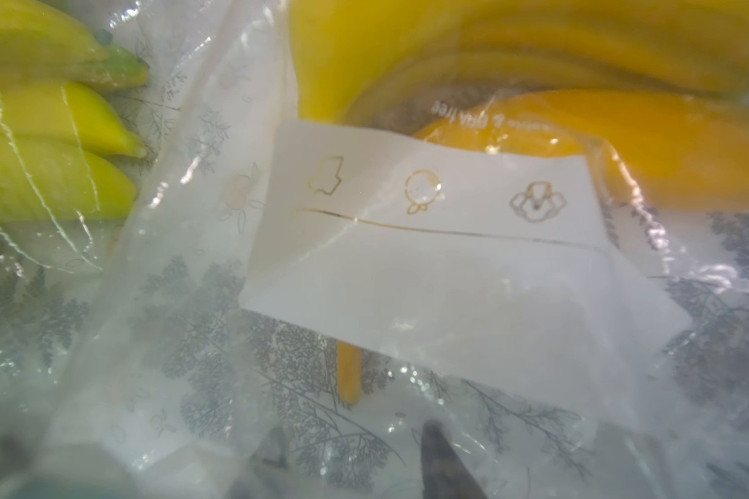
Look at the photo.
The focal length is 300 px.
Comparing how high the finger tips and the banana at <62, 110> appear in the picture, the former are lower.
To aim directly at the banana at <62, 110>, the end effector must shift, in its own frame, up.
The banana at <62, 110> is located 171 millimeters from the end effector's fingertips.
